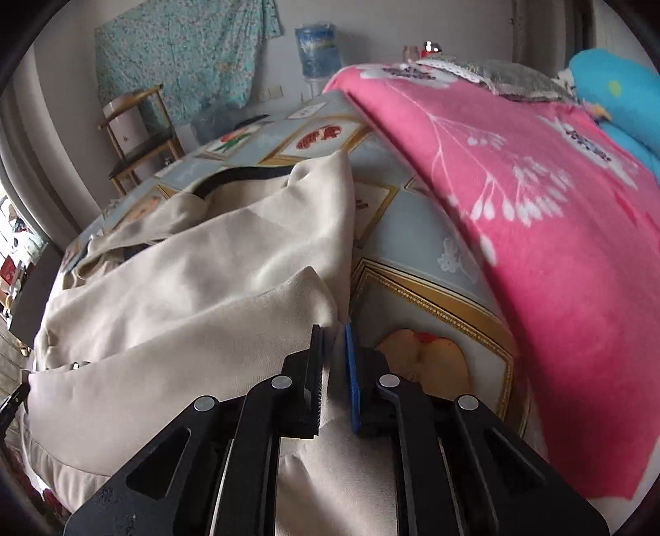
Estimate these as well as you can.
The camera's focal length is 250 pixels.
How far apart, point to point, are the spot at pixel column 524, row 285 and the spot at pixel column 446, row 384 (mm)? 103 mm.
what depth is the spot at pixel column 446, row 384 at
Use mm. 110 mm.
Say which is nearer to the lens: the spot at pixel column 524, row 285 or the spot at pixel column 362, row 168. The spot at pixel column 524, row 285.
Determine the distance from the spot at pixel column 544, row 332 to the spot at pixel column 345, row 222. Use mm. 163 mm.
Depth estimate for the spot at pixel column 372, row 201, please. Use mm. 197 mm.
Answer this for the image: the spot at pixel column 345, row 222 closer to the camera than the spot at pixel column 310, row 93? Yes.
So how far away from us is the spot at pixel column 544, row 332 in this picture (mm)? 127 mm.
